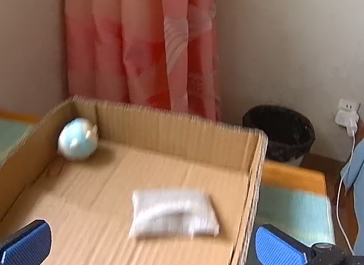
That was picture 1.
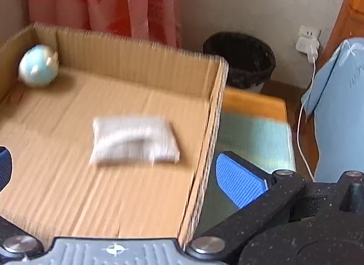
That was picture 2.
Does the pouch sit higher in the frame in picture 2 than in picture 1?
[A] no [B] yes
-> B
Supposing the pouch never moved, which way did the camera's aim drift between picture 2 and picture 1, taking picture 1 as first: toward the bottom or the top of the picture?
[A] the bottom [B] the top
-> A
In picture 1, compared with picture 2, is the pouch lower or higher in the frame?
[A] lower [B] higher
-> A
